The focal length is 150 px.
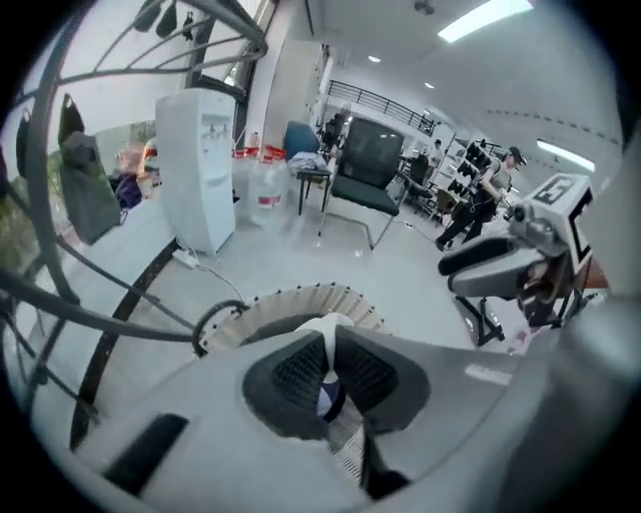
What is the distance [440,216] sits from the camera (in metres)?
2.774

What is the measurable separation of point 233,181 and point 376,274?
1.259 m

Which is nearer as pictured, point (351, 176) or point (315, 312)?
point (315, 312)

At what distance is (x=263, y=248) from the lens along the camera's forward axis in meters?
0.954

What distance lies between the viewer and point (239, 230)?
40.08 inches

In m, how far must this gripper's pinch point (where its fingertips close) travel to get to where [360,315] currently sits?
0.284

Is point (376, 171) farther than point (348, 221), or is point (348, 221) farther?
point (348, 221)

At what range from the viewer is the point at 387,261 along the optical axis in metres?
1.207

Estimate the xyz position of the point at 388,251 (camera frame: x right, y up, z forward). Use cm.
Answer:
(57.1, 1.2, 131.7)

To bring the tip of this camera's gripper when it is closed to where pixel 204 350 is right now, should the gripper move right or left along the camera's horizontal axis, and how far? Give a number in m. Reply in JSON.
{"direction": "left", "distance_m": 0.213}

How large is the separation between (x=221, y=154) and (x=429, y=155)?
145.12 inches

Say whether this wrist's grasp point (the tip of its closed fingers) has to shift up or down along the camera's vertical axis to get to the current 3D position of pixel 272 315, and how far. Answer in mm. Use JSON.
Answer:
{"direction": "down", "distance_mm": 101}

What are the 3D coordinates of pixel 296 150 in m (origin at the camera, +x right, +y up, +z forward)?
(-0.264, 0.952, 1.230)

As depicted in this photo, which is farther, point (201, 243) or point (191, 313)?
point (201, 243)

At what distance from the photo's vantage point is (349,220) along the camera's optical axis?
5.126ft

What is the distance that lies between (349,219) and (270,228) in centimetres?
83.4

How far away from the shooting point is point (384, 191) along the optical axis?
46.67 inches

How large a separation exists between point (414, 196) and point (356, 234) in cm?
239.9

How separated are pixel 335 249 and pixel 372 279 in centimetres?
34.7

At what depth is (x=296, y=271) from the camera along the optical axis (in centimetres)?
88.9

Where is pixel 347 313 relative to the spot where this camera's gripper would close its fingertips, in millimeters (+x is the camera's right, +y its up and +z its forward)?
(51, -109, 281)

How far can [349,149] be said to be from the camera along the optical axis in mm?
1062

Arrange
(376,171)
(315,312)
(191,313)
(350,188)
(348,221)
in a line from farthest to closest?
(348,221)
(376,171)
(350,188)
(191,313)
(315,312)

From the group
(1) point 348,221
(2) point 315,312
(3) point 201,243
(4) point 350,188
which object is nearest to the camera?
(2) point 315,312

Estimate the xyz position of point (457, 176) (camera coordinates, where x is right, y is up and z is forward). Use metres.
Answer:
(2.549, 1.484, 2.180)

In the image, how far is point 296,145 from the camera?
121.8cm

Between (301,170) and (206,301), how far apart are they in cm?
113.3
